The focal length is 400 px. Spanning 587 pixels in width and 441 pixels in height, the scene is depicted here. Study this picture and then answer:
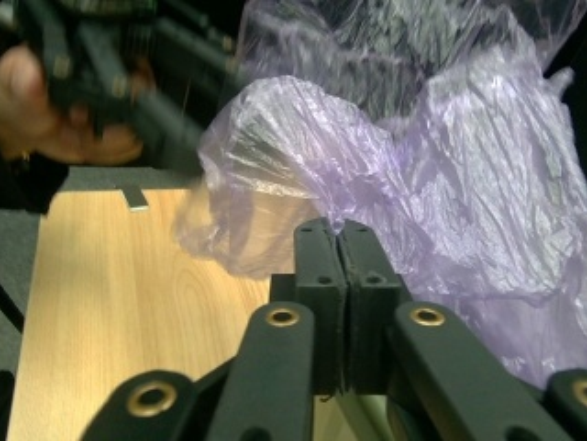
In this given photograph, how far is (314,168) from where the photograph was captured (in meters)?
0.140

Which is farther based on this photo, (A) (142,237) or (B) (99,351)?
(A) (142,237)

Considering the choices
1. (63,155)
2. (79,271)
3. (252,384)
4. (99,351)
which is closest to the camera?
(252,384)

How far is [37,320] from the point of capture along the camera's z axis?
313 mm

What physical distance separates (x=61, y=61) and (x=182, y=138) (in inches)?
2.34

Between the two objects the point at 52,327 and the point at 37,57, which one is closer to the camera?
the point at 37,57

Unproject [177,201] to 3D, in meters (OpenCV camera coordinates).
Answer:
(-0.139, -0.023, 0.477)

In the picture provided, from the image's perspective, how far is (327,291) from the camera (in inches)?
3.08

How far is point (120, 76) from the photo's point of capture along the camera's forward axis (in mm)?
170

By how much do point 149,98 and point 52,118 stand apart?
0.103 metres

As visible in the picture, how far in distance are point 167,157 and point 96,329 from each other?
214 millimetres

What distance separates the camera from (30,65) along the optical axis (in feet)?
0.651

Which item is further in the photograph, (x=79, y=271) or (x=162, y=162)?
(x=79, y=271)

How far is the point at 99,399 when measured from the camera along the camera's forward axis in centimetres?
27.6

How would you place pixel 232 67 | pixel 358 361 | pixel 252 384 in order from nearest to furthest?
1. pixel 252 384
2. pixel 358 361
3. pixel 232 67

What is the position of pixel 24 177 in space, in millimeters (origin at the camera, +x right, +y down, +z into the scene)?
(-196, -32, 290)

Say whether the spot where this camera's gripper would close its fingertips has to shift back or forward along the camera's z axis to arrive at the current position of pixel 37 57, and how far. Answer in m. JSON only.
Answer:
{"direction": "forward", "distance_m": 0.081}

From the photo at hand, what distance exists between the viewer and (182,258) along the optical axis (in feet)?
1.320

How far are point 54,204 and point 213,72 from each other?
1.001 feet

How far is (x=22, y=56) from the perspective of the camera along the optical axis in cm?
20.2

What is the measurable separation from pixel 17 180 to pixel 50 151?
0.046 meters

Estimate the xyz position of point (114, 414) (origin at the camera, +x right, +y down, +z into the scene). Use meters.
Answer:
(-0.023, 0.025, 0.051)

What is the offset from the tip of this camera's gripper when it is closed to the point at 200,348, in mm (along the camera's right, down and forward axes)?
(-85, 97, 212)

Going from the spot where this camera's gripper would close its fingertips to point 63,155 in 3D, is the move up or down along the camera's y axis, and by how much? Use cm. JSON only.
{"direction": "up", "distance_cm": 5.0}

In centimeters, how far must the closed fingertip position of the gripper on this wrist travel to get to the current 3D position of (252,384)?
6.4

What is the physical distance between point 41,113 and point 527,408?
0.262 metres

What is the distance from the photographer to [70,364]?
0.290 m
